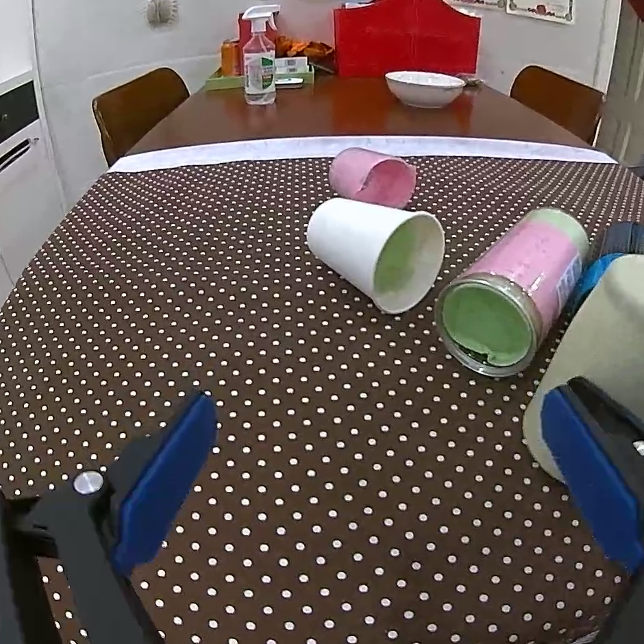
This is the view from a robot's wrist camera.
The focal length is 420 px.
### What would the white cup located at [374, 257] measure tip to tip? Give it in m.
0.102 m

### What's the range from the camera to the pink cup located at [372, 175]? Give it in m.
0.409 m

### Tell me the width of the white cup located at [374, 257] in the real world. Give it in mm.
64 mm

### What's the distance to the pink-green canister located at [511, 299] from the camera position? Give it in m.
0.223 m

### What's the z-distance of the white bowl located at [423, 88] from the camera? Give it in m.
0.775 m

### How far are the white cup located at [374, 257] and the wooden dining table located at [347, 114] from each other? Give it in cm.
56.2 cm

